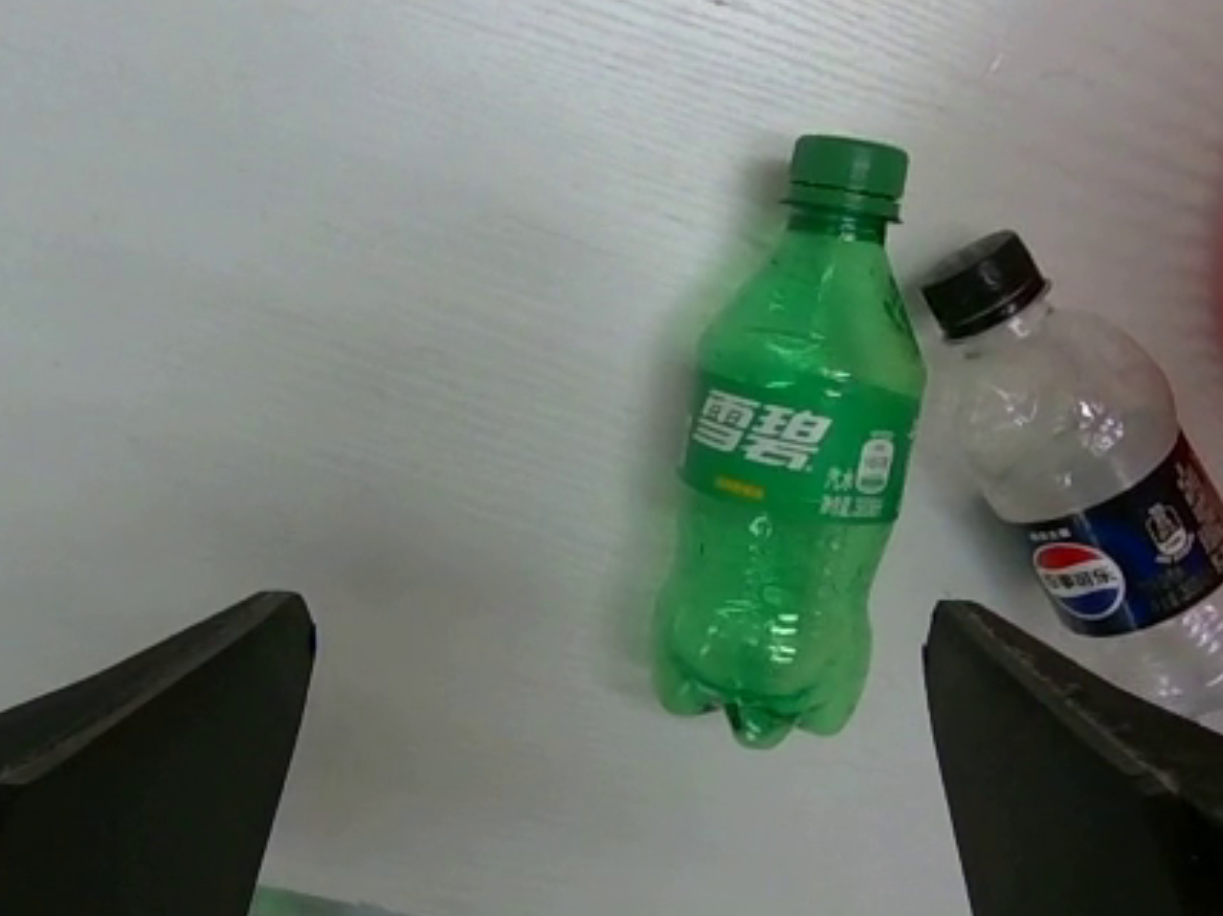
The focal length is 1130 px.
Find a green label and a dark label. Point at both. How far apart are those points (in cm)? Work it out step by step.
Green label: at (819, 449), depth: about 27.6 cm
Dark label: at (1123, 564), depth: about 30.4 cm
Difference in the image plane: about 9.2 cm
Depth difference = 30.4 - 27.6 = 2.8 cm
Distance = sqrt(difference in the image plane^2 + depth difference^2) = sqrt(9.2^2 + 2.8^2) = 9.6 cm
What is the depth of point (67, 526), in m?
0.315
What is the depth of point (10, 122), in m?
0.287
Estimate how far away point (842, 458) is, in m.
0.277
